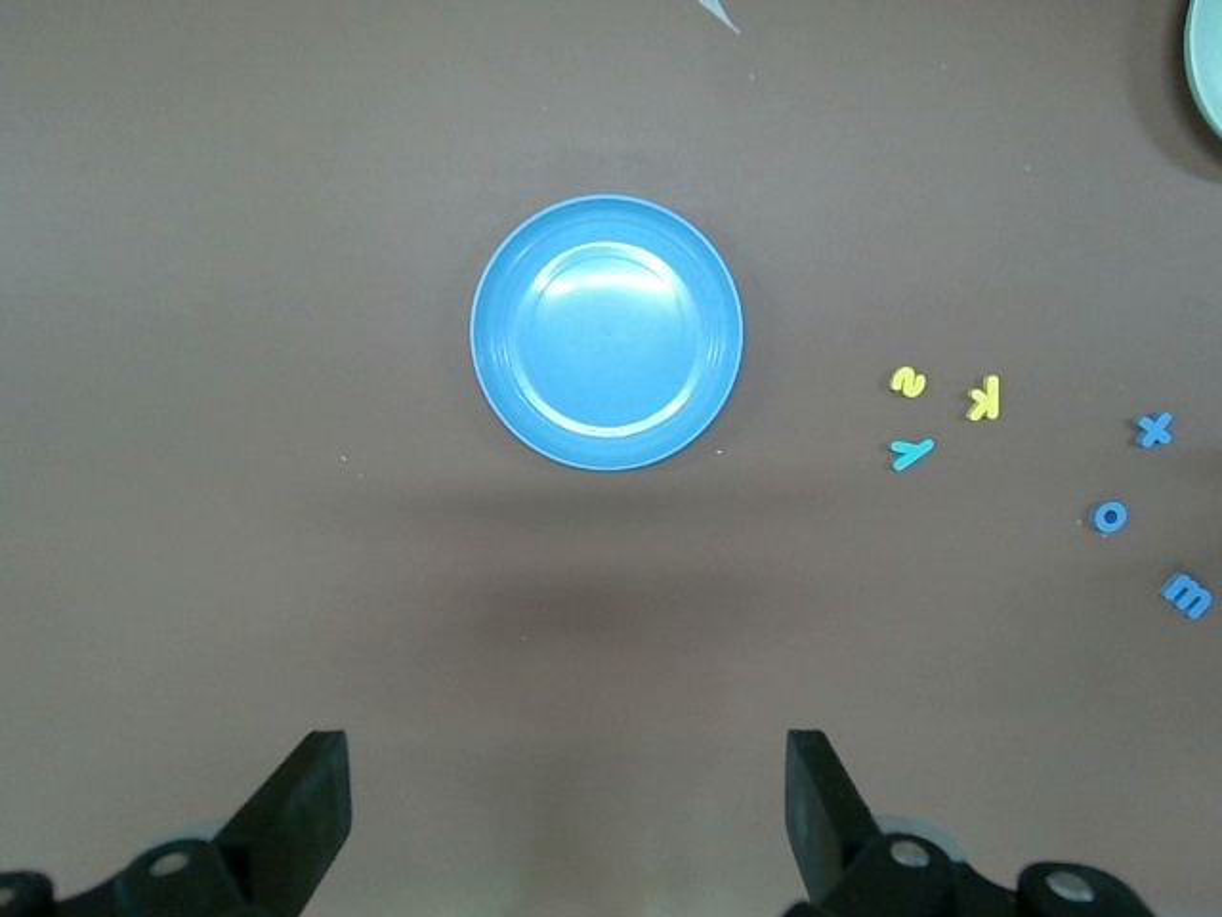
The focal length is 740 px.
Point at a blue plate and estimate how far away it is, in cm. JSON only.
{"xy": [608, 314], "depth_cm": 54.6}
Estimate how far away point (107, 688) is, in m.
0.610
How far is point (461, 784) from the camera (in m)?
0.627
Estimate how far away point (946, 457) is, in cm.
57.7
